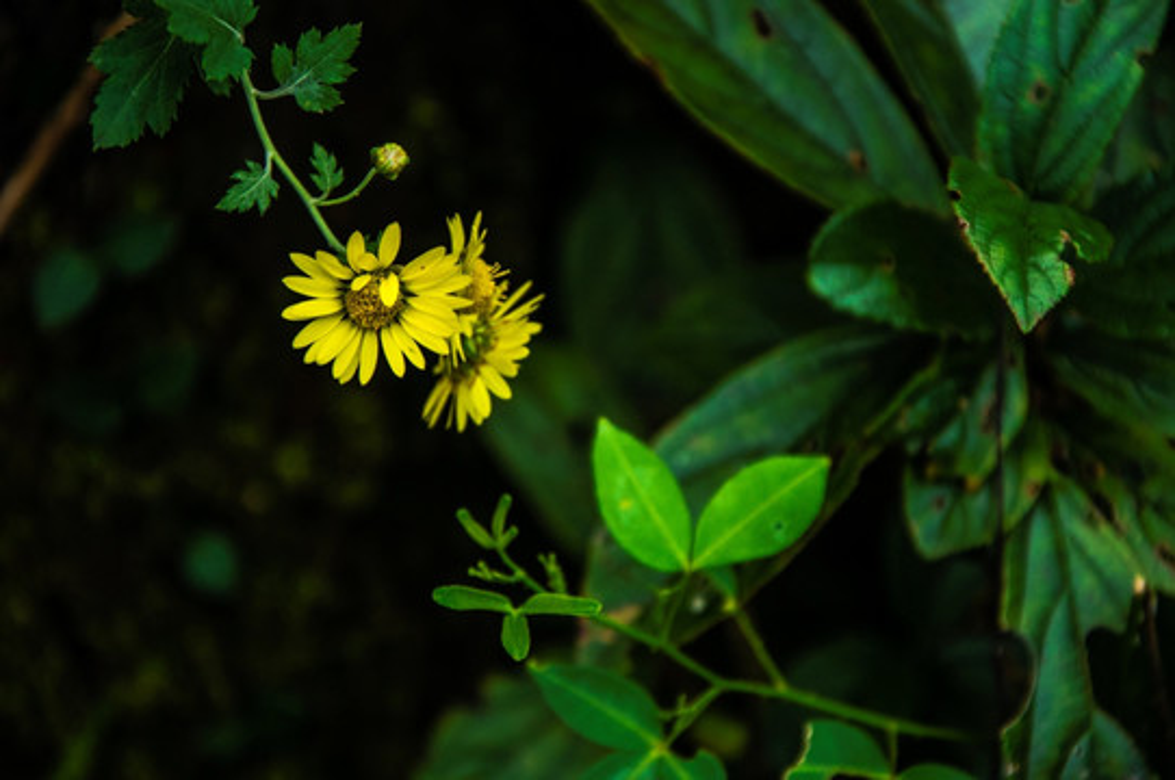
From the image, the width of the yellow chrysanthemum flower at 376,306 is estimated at 3.0 centimetres.
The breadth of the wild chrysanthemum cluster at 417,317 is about 4.2 centimetres.
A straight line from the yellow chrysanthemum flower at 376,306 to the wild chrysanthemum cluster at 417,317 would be 0.7 centimetres long.
